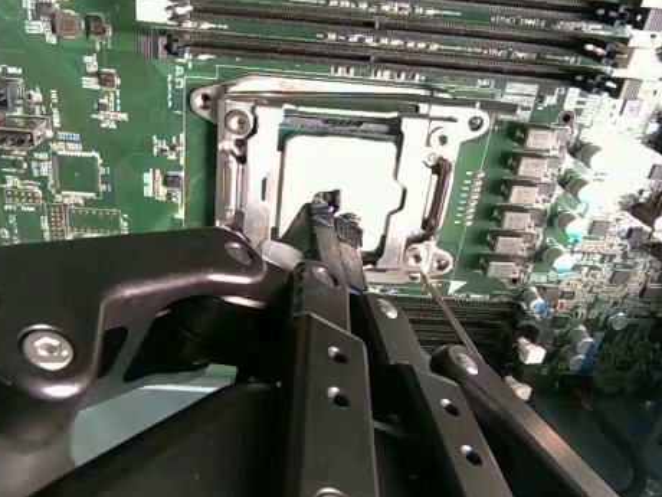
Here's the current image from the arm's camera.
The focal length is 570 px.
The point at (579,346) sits 24.6 cm from the camera.
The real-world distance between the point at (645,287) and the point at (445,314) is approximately 8.4 cm.
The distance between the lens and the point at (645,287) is 24.4 cm.
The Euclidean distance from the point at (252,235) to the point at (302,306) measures 10.5 cm.
